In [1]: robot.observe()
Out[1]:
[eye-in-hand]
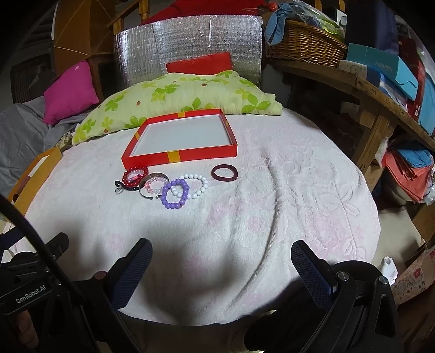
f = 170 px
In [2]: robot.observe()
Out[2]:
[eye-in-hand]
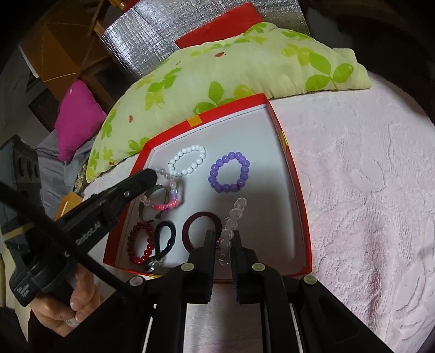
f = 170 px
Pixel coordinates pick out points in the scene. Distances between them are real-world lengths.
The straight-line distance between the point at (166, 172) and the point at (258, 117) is 17.2 centimeters.
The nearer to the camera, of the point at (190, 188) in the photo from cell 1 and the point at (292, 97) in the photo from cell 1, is the point at (190, 188) in the photo from cell 1.
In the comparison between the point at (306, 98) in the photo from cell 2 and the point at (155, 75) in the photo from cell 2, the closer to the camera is the point at (306, 98) in the photo from cell 2.
